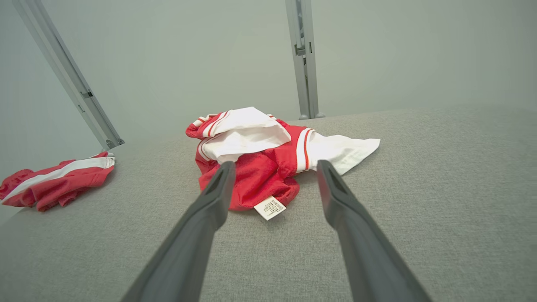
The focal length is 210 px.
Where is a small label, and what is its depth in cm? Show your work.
Pixel: (269, 208)
Edge pixels: (259, 214), (279, 202)
Apparent size = √((279 - 259)² + (214 - 202)²) = 23 px
True size ≈ 2.6 cm
Distance = focal length · true size / apparent size = 210 · 2.6 / 23 = 23.7 cm
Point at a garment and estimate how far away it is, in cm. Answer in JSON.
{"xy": [267, 167], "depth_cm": 27.8}
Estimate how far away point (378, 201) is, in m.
0.238
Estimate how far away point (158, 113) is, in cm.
96.3
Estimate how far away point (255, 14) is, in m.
0.688
